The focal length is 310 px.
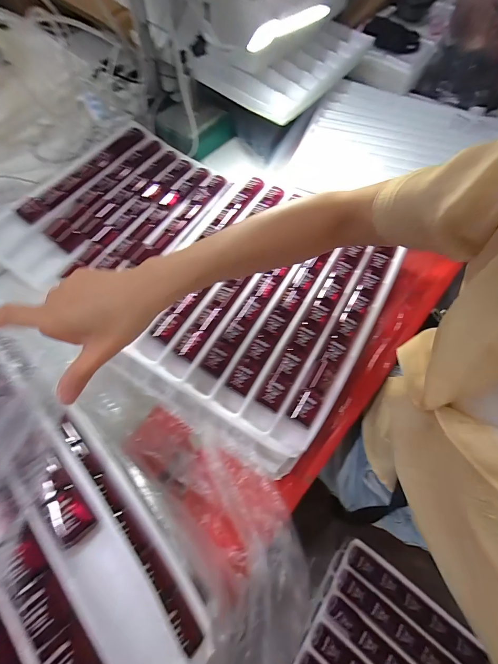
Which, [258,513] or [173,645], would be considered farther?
[258,513]

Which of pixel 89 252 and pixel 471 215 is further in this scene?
pixel 89 252

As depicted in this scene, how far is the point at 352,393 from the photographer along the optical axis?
456 mm

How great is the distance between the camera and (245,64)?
22.33 inches

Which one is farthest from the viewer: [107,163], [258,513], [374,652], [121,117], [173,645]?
[121,117]

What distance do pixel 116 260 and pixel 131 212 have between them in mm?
112

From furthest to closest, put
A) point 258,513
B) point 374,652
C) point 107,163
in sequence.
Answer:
1. point 107,163
2. point 374,652
3. point 258,513

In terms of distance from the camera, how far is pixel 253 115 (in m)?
0.583

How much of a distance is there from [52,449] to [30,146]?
2.347 feet

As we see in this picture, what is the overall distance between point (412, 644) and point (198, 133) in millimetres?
983

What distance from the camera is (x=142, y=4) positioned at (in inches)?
22.49

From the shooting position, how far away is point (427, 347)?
0.402 metres

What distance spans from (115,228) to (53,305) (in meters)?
0.370

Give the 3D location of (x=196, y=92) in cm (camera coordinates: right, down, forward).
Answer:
(-10.6, -48.1, 60.9)

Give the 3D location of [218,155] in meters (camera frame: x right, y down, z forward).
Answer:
(-0.068, -0.385, 0.661)

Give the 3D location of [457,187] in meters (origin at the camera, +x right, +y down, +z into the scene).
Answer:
(0.165, -0.115, 0.244)

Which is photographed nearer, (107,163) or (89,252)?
(89,252)

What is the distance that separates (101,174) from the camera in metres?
0.592

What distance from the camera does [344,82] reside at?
641 mm

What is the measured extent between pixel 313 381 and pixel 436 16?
0.948 m

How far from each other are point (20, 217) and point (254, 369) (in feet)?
1.629

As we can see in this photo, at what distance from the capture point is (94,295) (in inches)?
9.57

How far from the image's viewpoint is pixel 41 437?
0.951ft
